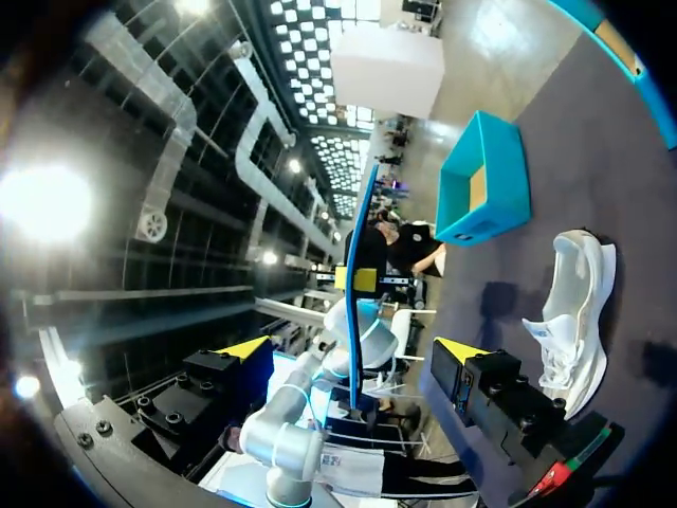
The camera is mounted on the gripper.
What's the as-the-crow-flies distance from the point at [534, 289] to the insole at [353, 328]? roughly 40.9cm
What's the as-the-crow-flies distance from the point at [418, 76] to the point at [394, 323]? roughly 551.3cm
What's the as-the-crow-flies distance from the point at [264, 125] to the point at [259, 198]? roughly 228.6cm
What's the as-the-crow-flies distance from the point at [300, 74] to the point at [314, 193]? roughly 430.3cm
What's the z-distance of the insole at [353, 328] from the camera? Approximately 21.3cm.
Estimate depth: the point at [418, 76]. I'd say 386.6cm.
